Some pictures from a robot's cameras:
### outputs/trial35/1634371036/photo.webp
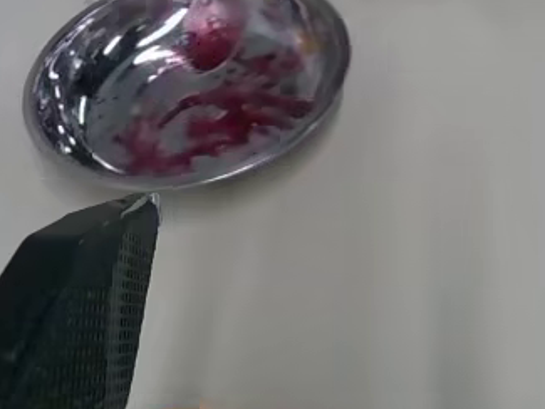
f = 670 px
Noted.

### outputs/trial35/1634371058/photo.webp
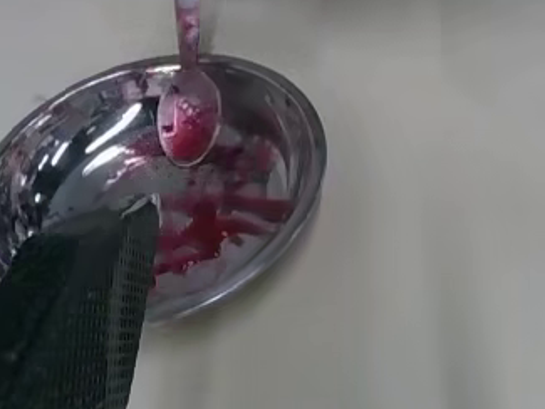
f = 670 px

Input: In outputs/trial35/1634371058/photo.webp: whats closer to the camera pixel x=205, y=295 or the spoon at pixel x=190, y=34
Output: pixel x=205, y=295
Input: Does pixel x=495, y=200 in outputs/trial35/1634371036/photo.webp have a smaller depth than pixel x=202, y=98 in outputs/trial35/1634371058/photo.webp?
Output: yep
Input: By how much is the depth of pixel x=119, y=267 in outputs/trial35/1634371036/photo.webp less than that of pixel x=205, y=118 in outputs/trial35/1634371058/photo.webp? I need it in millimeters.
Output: 201 millimetres
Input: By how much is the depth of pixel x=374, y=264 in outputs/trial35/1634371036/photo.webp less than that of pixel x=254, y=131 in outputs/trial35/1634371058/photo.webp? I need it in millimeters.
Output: 46 millimetres
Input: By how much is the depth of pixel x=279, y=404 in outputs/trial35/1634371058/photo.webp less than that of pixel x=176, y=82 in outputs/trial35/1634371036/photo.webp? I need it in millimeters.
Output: 96 millimetres
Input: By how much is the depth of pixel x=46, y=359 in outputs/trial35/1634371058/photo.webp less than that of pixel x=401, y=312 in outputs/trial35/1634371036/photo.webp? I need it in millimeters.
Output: 158 millimetres
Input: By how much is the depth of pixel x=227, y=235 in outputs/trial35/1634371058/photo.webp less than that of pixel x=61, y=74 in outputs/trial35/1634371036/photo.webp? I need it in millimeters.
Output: 39 millimetres
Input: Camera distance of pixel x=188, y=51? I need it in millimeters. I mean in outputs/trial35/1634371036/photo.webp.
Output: 318 millimetres
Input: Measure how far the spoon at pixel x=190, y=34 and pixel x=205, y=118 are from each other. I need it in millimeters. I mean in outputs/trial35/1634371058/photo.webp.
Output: 43 millimetres
